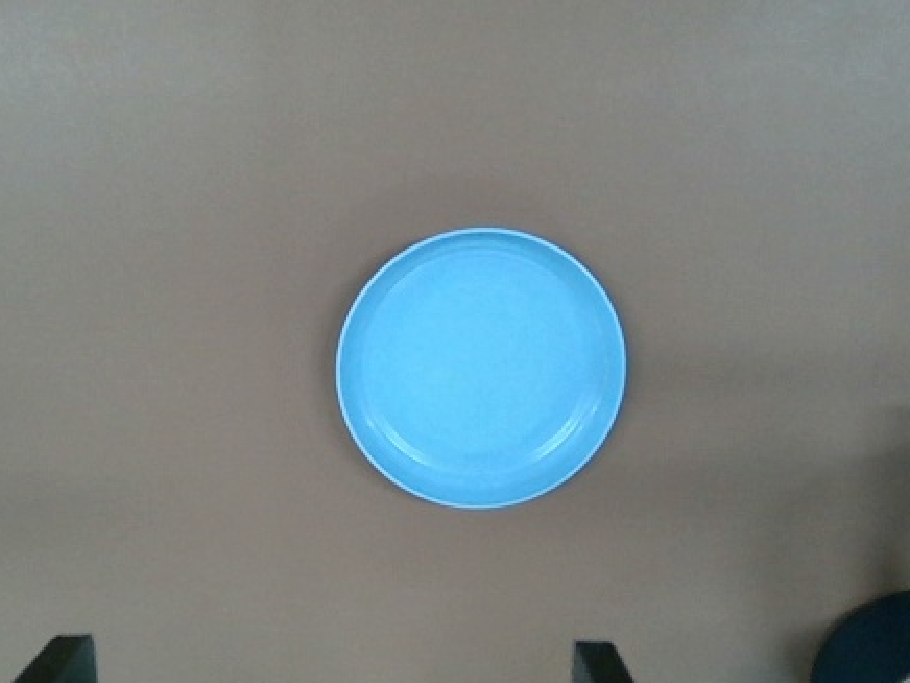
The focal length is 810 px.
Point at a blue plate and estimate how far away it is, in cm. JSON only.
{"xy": [481, 364], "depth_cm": 57.5}
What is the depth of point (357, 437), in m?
0.573
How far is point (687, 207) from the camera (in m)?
0.554
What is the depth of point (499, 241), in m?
0.552
